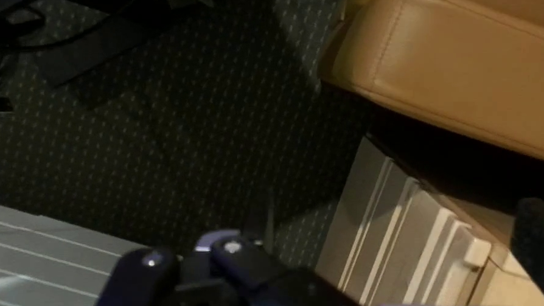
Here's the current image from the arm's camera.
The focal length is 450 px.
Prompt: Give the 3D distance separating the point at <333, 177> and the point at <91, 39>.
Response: approximately 63.7 cm

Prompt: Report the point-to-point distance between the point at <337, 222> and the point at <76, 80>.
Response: approximately 68.8 cm

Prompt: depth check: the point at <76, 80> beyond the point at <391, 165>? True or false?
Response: true

